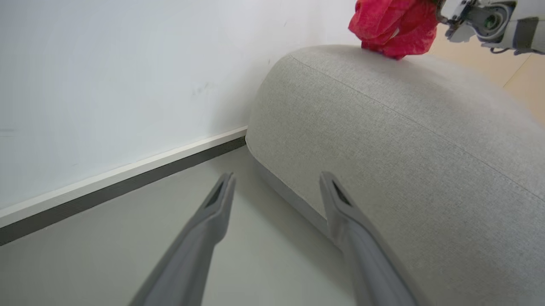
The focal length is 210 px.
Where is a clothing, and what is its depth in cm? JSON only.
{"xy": [392, 24], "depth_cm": 33.3}
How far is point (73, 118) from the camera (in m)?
0.294
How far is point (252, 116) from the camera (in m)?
0.438
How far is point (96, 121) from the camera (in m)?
0.321
